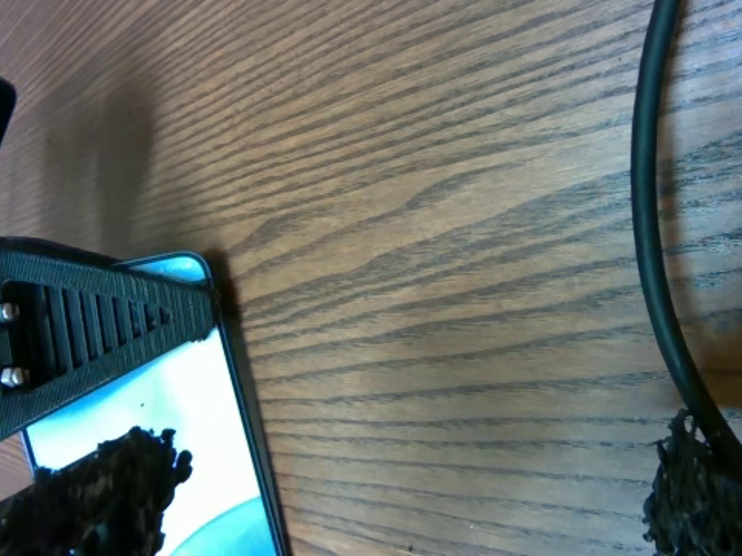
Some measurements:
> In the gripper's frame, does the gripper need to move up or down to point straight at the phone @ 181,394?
down
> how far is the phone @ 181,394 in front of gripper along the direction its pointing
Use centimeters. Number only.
10.1
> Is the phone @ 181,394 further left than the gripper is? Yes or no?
yes
